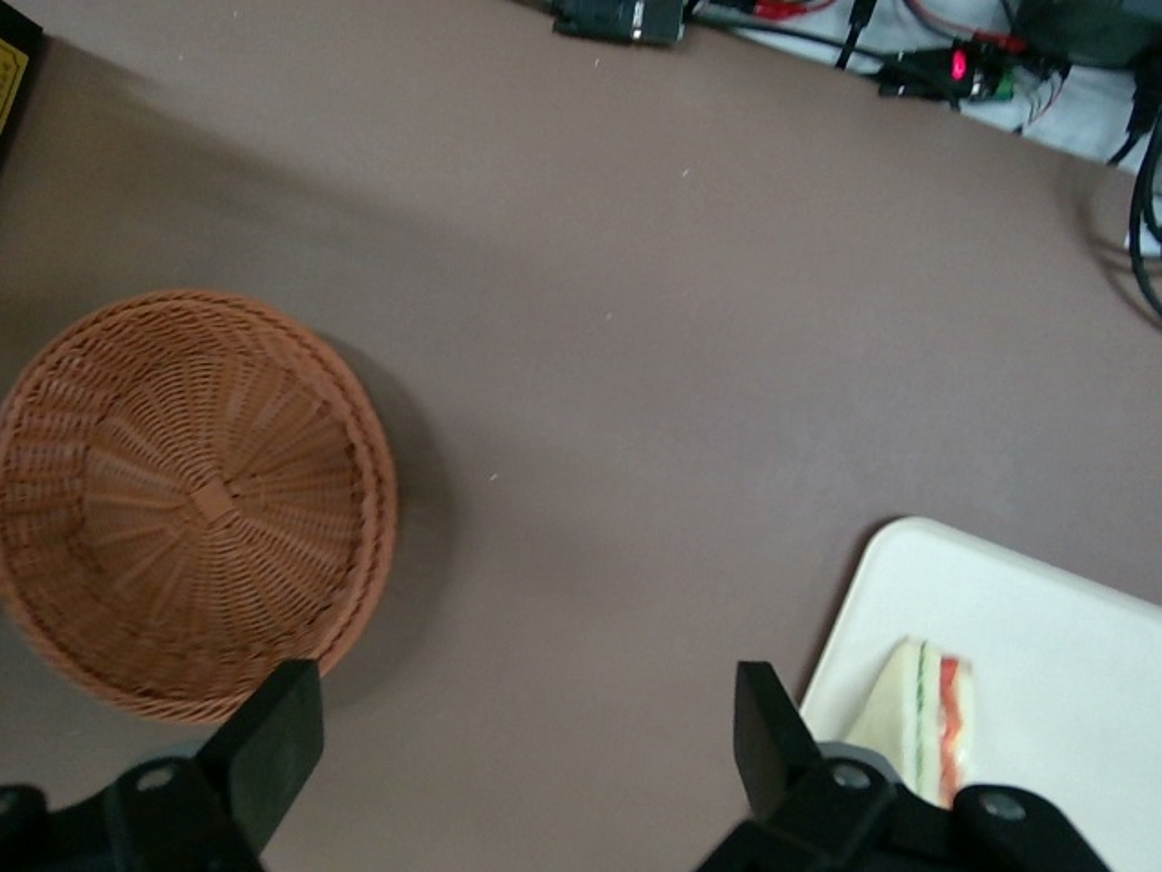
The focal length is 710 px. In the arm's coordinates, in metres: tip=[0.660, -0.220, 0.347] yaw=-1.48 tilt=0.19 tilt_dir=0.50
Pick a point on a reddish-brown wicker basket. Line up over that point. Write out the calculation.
Reddish-brown wicker basket: at (191, 500)
Where the gripper would land: (603, 521)
Error right in the image ≈ -0.298 m
Error up in the image ≈ 0.017 m
Image right, in the arm's axes = (cos(yaw), sin(yaw)) = (cos(-1.48), sin(-1.48)) = (0.091, -0.996)
Image up, in the arm's axes = (-sin(yaw), cos(yaw)) = (0.996, 0.091)
Move = error right · image right + error up · image up = -0.298 · (0.091, -0.996) + 0.017 · (0.996, 0.091) = (-0.010, 0.298) m
Target = tip + move = (0.660, -0.220) + (-0.010, 0.298) = (0.650, 0.078) m
Distance to move = √((-0.010)² + 0.298²) = 0.298 m
Lined up to begin with (within 0.02 m)? 0.298 ≥ 0.02, so no
